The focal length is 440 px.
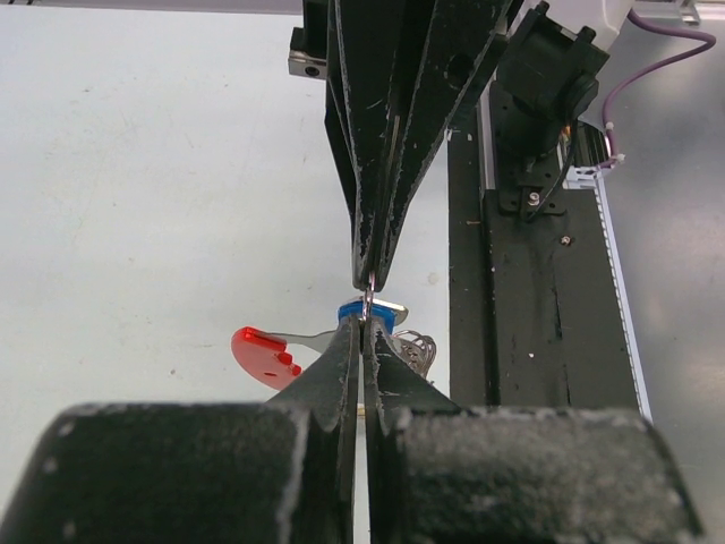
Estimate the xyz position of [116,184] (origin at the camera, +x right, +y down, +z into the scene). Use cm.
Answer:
(-28.5, -10.4, 49.9)

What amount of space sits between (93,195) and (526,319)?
481 mm

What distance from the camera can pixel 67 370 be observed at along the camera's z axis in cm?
39.9

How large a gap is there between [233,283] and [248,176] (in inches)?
5.39

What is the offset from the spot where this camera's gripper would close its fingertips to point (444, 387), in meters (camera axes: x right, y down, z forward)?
(0.070, 0.080, 0.239)

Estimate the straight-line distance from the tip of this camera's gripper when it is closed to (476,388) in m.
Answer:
0.272

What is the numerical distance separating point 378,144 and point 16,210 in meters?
0.524

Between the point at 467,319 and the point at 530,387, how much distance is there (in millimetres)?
83

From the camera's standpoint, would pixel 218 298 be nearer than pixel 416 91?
No

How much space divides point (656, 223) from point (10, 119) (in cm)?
77.0

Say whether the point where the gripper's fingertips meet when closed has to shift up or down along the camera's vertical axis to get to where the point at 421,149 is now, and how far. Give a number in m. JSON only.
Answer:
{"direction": "up", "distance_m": 0.057}

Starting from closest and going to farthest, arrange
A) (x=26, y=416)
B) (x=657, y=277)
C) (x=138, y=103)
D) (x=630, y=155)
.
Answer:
(x=26, y=416) < (x=657, y=277) < (x=630, y=155) < (x=138, y=103)

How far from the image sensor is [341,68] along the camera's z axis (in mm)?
137

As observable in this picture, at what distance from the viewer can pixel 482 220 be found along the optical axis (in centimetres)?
48.1

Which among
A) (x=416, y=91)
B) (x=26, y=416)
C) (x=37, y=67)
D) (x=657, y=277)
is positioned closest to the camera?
(x=416, y=91)

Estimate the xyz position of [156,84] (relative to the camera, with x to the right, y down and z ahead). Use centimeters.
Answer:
(-27.6, -25.2, 57.7)

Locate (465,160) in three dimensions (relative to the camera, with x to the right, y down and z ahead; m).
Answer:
(0.116, -0.136, 0.523)

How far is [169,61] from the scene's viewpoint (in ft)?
1.962

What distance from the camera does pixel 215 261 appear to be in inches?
17.72

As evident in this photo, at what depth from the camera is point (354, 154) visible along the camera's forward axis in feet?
0.467

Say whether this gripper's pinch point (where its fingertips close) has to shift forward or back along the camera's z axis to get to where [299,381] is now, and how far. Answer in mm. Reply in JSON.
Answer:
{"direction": "back", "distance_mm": 57}

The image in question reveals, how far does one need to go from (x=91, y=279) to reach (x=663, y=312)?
1.838ft

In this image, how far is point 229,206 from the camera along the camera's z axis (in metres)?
0.482

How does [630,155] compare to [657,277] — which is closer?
[657,277]

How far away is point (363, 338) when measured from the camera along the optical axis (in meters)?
0.126

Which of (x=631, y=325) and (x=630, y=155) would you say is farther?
(x=630, y=155)

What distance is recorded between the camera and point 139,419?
1.35 inches
